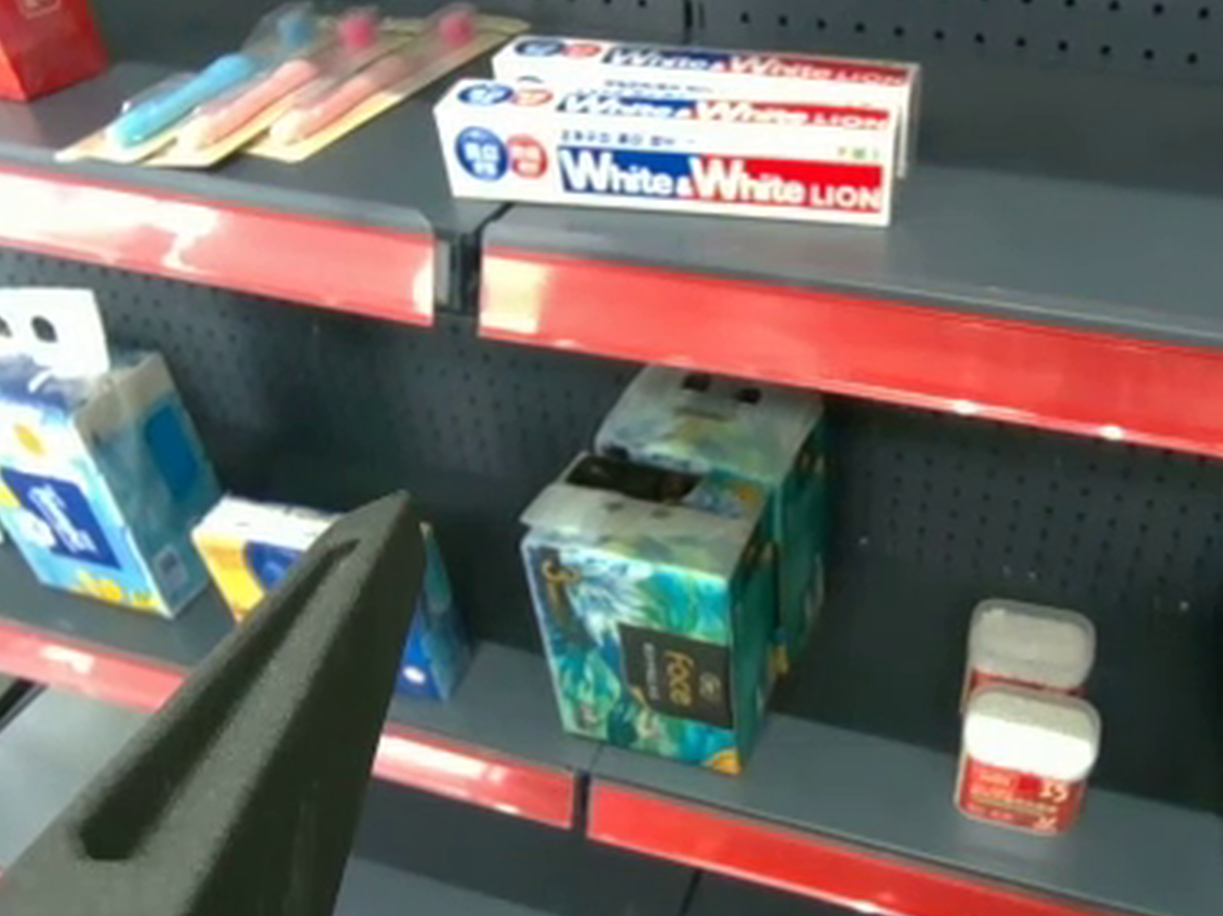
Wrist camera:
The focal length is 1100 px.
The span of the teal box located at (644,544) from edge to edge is 0.14 meters.
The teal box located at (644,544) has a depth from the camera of 0.63 meters.
